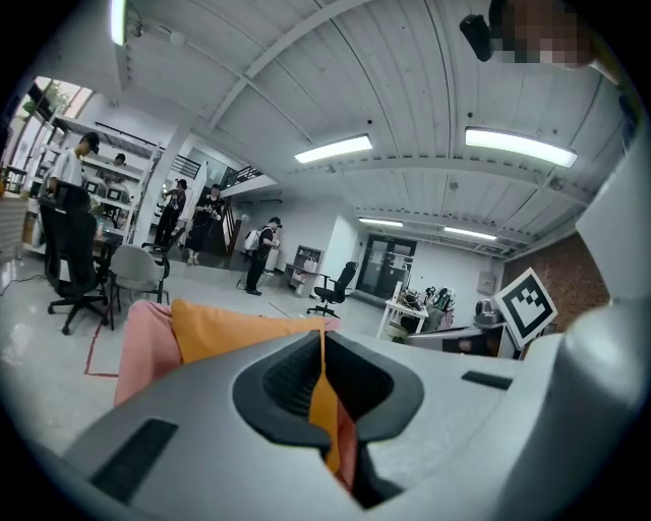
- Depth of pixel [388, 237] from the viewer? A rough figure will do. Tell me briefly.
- It's roughly 5.3 m from the lens.
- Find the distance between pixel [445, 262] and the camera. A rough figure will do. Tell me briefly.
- Approximately 4.3 m.
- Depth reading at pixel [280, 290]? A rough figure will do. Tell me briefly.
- Close to 3.7 m.
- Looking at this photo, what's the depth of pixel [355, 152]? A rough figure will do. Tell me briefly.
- Close to 2.1 m.
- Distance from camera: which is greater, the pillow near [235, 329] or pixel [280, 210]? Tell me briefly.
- My answer is pixel [280, 210].
